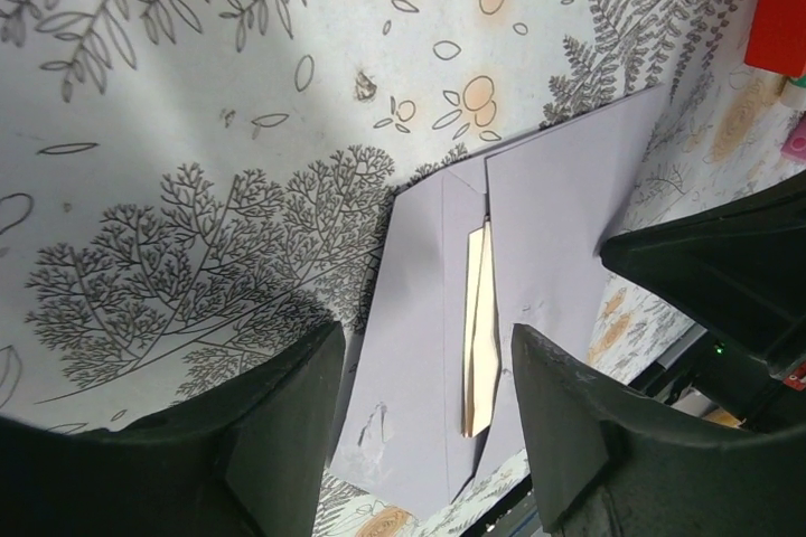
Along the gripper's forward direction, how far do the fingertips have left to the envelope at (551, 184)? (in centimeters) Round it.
6 centimeters
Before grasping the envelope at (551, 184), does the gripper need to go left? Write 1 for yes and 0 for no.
0
